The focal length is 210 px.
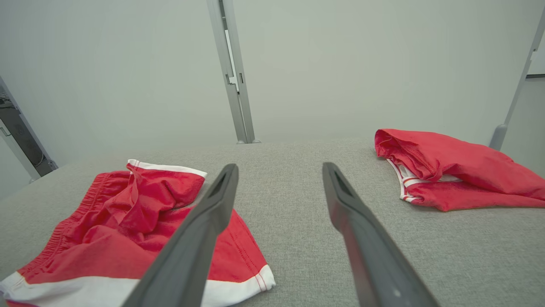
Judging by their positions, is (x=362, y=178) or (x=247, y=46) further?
(x=247, y=46)

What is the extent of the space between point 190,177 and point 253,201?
107 mm

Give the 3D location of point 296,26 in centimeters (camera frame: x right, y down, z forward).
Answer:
(7.5, -39.9, 66.2)

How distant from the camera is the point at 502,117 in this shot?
71.7cm

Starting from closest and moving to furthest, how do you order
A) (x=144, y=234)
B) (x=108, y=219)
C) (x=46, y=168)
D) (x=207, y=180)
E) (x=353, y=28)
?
(x=144, y=234) < (x=108, y=219) < (x=207, y=180) < (x=353, y=28) < (x=46, y=168)

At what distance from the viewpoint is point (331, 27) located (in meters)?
0.65

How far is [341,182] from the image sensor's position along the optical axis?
0.303 ft

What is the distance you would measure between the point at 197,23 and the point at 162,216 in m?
0.66

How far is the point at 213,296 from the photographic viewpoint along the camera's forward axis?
196mm

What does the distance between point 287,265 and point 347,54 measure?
0.68 meters

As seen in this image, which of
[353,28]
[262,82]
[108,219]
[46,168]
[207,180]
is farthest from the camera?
[46,168]

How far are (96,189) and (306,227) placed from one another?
0.33 m

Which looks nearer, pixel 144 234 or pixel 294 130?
pixel 144 234

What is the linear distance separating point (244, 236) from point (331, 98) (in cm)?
62.8

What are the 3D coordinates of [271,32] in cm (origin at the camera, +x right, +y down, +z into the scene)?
(-0.6, -39.0, 67.7)

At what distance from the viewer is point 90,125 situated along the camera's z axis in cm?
90.0

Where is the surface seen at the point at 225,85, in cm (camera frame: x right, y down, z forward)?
(-17.5, -24.7, 77.4)

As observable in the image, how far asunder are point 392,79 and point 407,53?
0.09 m

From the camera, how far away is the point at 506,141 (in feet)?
2.42

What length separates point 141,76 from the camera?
2.574 feet

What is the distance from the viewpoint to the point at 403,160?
0.33 meters

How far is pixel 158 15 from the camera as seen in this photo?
685 mm

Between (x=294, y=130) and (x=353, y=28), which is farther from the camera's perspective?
(x=294, y=130)
